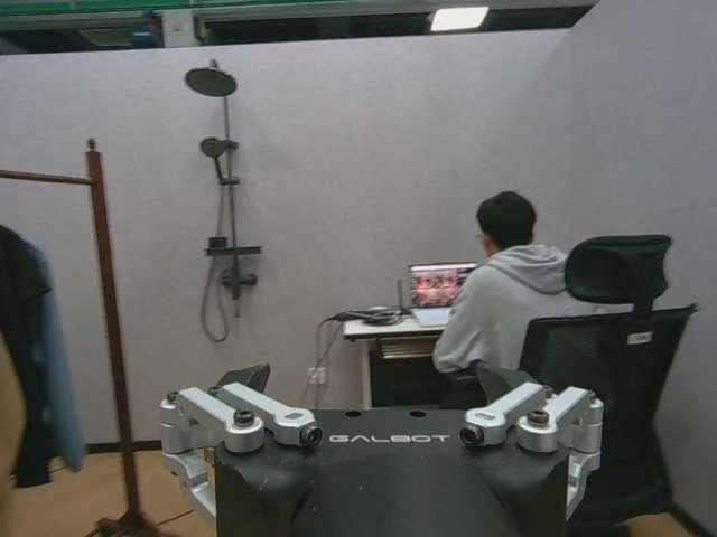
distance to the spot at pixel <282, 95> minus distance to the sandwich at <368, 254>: no sandwich in view
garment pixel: <55, 358>
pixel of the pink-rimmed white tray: can't see any pink-rimmed white tray
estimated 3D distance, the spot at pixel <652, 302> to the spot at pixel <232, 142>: 2.0 m
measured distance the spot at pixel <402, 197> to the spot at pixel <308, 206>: 0.5 m
